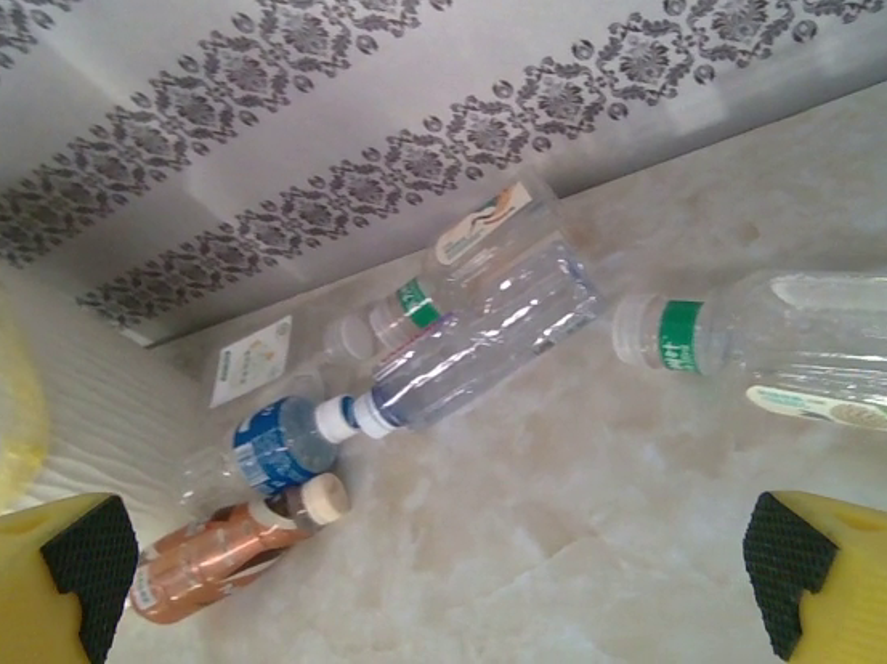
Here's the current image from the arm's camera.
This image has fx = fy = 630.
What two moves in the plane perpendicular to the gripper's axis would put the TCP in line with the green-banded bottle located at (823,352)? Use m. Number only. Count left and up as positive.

(-0.190, -0.091)

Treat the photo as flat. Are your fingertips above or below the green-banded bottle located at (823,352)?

below

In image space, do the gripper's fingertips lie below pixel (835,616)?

no

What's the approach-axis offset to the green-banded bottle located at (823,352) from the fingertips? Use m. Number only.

0.194

